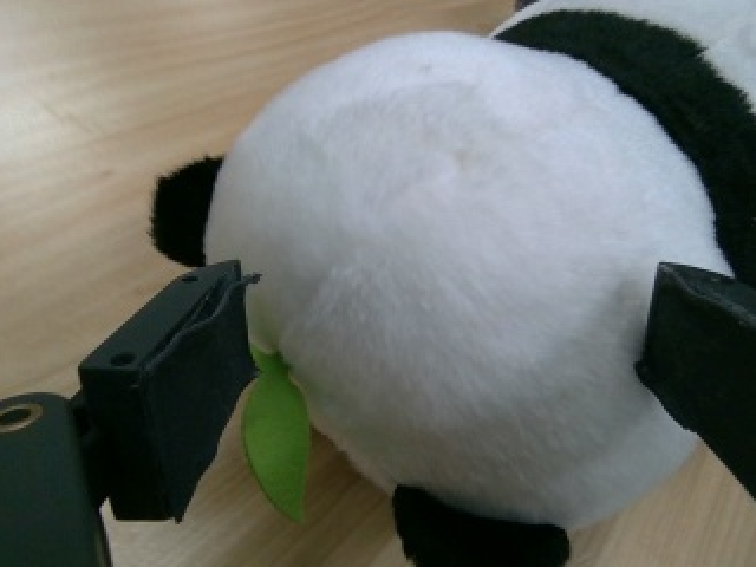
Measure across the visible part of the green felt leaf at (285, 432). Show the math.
Actual span ≈ 1.4 cm
Edges: (242, 432), (310, 432)
Span in pixels = 310 − 242 = 68 px
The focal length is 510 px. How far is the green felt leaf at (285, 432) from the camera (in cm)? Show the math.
Depth = focal length × actual span ÷ span in pixels = 510 × 1.4 ÷ 68 = 10.5 cm
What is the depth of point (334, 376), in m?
0.111
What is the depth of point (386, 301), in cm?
10.5
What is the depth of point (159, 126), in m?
0.232
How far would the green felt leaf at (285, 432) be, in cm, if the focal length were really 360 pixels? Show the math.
Depth = focal length × actual span ÷ span in pixels = 360 × 1.4 ÷ 68 = 7.4 cm
